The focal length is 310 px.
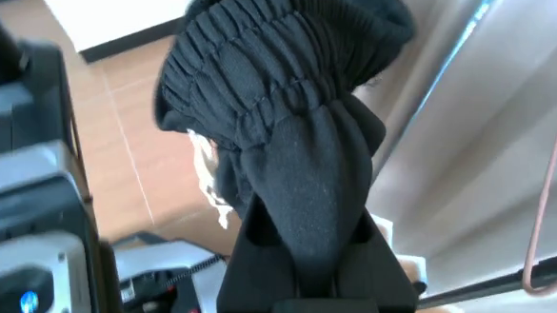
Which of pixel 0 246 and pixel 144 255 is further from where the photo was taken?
pixel 144 255

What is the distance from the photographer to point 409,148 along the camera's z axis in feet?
2.955

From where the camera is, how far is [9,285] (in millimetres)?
318

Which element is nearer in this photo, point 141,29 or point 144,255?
point 144,255

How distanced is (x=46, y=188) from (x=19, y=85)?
166 millimetres

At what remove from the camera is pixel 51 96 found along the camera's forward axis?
42.9cm

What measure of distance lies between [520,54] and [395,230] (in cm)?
80.5

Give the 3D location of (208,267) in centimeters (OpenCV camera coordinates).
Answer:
(-20.5, 32.9, 89.6)

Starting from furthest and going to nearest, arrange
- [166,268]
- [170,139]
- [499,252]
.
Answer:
[170,139]
[166,268]
[499,252]

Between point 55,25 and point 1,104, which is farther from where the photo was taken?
point 55,25

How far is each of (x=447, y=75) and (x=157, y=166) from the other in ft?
3.660

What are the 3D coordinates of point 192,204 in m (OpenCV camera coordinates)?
(-0.344, 0.192, 1.229)

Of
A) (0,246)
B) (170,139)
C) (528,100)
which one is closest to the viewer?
(0,246)

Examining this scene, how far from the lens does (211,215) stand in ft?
3.974

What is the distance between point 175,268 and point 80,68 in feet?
4.198

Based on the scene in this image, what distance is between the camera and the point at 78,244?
34.8 cm

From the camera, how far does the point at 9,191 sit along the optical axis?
0.358 m

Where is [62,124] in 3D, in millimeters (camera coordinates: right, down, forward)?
(-294, -44, 411)

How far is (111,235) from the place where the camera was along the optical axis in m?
1.154

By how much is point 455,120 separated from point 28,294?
799 mm

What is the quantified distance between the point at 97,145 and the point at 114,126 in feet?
0.379

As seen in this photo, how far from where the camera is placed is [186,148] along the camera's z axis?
135.3 centimetres

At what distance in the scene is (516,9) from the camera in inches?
18.71
